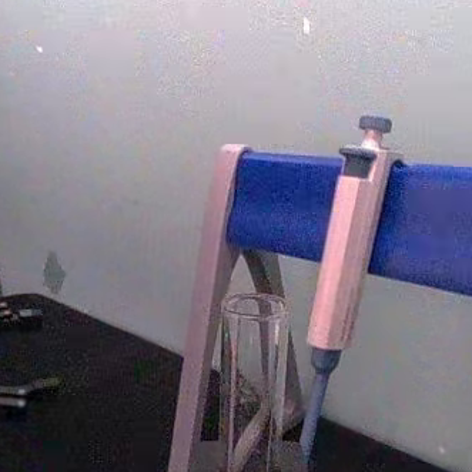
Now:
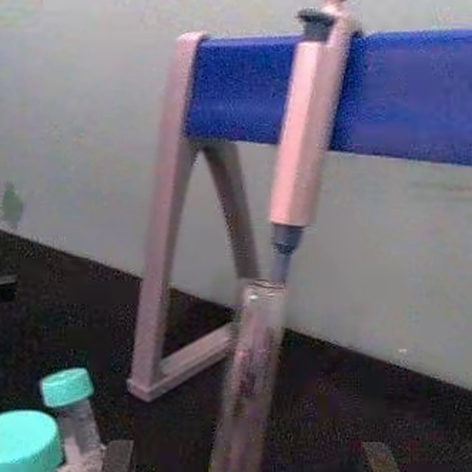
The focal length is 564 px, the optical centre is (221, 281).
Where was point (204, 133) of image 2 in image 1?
[246, 243]
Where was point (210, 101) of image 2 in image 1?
[252, 213]
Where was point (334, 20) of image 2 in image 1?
[374, 156]
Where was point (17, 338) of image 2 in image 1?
[58, 421]
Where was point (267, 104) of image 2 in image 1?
[308, 223]
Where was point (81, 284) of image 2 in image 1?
[120, 361]
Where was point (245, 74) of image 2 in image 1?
[287, 191]
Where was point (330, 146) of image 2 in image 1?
[369, 270]
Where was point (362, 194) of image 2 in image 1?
[401, 294]
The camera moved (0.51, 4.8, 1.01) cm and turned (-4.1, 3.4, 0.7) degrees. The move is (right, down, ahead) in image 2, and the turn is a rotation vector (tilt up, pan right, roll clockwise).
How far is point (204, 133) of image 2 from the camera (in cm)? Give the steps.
In image 1: (246, 243)
Lens distortion: small
Corrected for the turn = (246, 243) rotated by (4.1, -3.4, -0.7) degrees = (212, 202)
Shift in y = 202 - 133 = 69 px
Pixels from centre = 202 - 281 = -79 px
Depth = (focal length × move down - pixels from centre × move ahead) / shift = (564 × 4.8 - (-79) × 1.01) / 69 = (2707.2 - (-79.79)) / 69 = 2786.99 / 69 = 40.4 cm
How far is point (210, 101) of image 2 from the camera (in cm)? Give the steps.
In image 1: (252, 213)
Lens distortion: small
Corrected for the turn = (252, 213) rotated by (4.1, -3.4, -0.7) degrees = (218, 172)
Shift in y = 172 - 101 = 71 px
Pixels from centre = 172 - 281 = -109 px
Depth = (focal length × move down - pixels from centre × move ahead) / shift = (564 × 4.8 - (-109) × 1.01) / 71 = (2707.2 - (-110.09)) / 71 = 2817.29 / 71 = 39.7 cm
